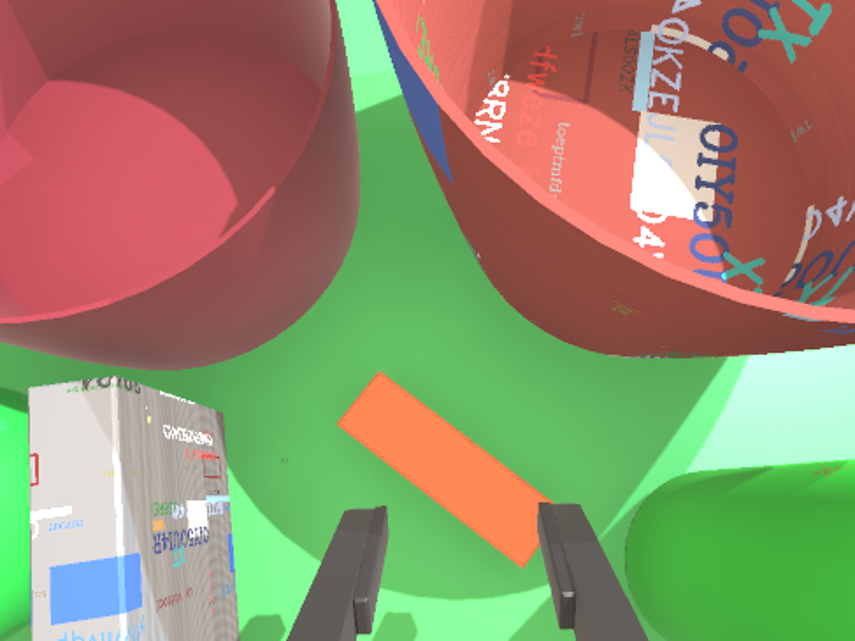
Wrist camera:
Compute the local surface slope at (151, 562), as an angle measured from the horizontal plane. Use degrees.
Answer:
90
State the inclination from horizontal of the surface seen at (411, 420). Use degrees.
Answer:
0
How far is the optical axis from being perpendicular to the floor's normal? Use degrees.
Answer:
74
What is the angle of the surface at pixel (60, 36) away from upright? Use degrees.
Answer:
7
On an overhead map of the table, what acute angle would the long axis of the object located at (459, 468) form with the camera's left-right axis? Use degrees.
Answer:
38
